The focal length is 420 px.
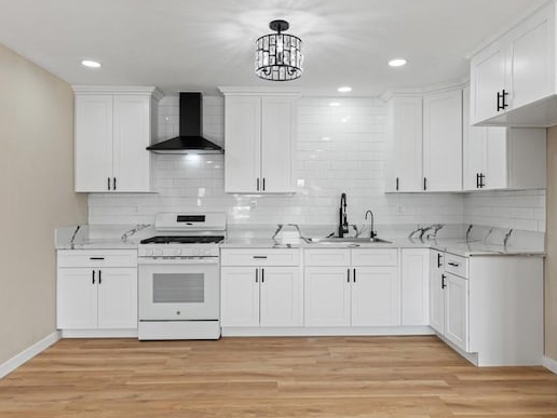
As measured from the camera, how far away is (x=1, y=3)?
101 inches

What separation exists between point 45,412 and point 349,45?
10.9 ft

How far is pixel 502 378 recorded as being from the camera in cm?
322

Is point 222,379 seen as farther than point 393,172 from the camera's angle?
No

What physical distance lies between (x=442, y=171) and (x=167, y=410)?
335cm

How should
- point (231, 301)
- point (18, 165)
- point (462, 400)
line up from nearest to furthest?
point (462, 400) < point (18, 165) < point (231, 301)

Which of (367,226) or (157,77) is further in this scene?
(367,226)

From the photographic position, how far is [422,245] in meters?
4.22

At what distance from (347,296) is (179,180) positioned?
2204mm

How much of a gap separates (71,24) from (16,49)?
0.83 meters

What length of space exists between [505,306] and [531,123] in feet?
4.84

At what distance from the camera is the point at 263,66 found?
2806 millimetres

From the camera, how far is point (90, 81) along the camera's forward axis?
13.7 feet

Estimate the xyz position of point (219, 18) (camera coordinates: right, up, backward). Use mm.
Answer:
(-384, 1239, -2765)

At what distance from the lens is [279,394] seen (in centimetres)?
295

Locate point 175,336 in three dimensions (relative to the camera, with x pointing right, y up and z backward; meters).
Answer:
(-0.99, -1.23, -4.08)

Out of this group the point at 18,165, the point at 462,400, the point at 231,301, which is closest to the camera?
the point at 462,400

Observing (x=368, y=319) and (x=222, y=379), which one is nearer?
(x=222, y=379)

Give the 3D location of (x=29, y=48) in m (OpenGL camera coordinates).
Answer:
(-1.95, 1.26, -3.31)

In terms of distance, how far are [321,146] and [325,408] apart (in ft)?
9.45

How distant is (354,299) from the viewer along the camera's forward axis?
4.19 meters

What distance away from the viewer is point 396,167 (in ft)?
14.8

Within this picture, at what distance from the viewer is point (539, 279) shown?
11.3ft
